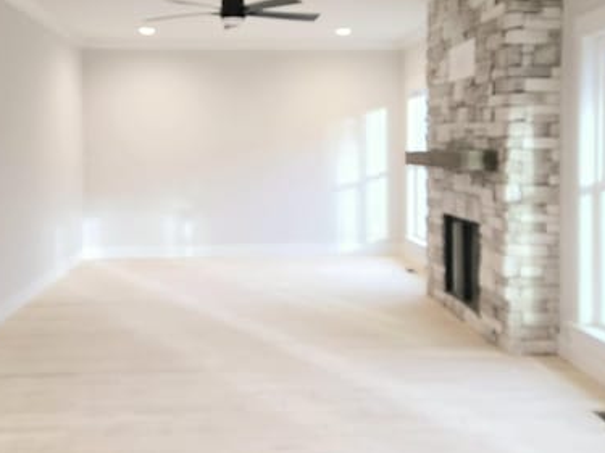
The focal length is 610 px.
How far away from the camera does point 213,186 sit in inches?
281

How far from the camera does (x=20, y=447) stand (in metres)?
2.71

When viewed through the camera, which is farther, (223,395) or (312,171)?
(312,171)

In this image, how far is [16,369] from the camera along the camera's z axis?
361 centimetres

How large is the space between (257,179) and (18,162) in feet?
9.67

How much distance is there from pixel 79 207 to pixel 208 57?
2284 mm

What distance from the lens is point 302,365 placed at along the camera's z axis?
3.76 meters

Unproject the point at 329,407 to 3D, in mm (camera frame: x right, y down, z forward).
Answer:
(130, 899, 3182)

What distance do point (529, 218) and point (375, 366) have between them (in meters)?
1.32

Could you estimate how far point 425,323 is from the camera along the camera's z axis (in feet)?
15.3

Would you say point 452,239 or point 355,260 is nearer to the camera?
point 452,239

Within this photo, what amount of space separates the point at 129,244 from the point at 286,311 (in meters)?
2.97

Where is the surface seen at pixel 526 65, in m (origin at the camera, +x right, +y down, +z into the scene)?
(1.36, -0.99, 3.72)

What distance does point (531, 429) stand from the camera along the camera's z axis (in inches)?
117

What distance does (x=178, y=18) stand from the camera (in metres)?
5.29

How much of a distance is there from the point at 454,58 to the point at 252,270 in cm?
307

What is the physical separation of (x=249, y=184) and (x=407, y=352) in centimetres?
363

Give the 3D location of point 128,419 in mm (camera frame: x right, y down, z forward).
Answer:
(-847, 928, 2997)

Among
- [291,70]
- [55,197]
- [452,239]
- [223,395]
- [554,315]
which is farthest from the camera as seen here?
[291,70]

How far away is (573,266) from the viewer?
3.78 meters

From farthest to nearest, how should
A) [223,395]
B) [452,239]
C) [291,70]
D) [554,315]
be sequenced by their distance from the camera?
[291,70] → [452,239] → [554,315] → [223,395]

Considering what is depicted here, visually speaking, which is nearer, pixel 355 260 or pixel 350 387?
pixel 350 387

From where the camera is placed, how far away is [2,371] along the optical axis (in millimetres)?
3584
